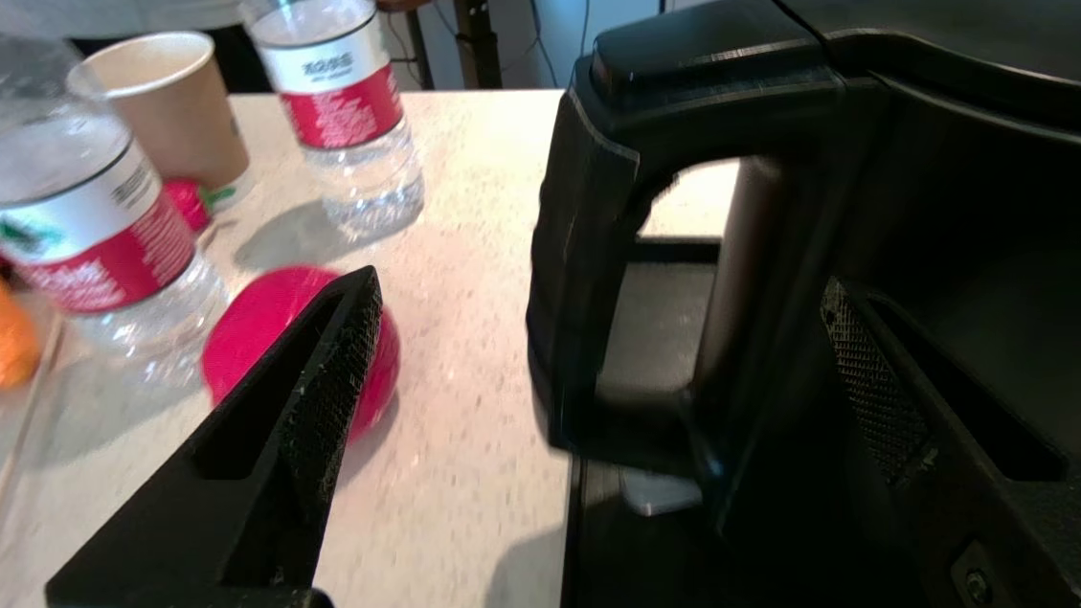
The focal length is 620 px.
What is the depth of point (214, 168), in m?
0.394
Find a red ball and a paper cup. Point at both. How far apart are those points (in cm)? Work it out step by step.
Red ball: at (264, 304), depth ≈ 24.6 cm
Paper cup: at (164, 103), depth ≈ 35.5 cm
Gap across the image ≈ 16.2 cm
Depth gap = 35.5 − 24.6 = 10.9 cm
Straight-line distance = √(gap across the image² + depth gap²) = √(16.2² + 10.9²) = 19.5 cm
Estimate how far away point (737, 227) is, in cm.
15.7
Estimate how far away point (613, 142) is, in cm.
11.8
